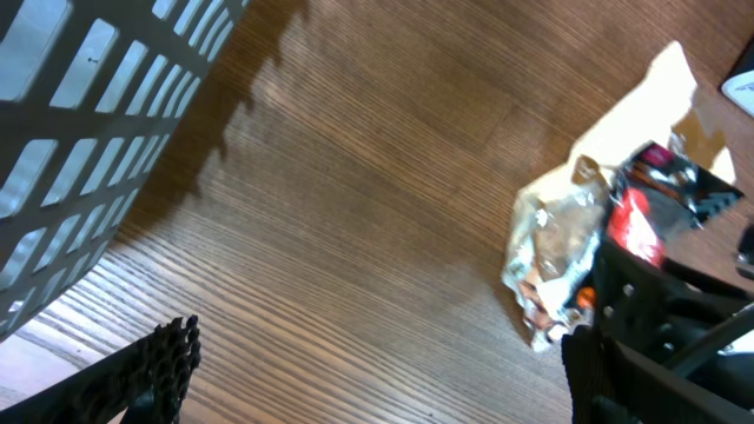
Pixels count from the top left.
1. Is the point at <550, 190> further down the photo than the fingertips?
No
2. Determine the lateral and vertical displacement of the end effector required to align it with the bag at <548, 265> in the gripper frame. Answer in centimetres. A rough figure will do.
Right by 13 centimetres, down by 9 centimetres
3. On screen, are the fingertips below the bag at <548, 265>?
Yes
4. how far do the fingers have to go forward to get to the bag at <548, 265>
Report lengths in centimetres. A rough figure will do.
17 centimetres
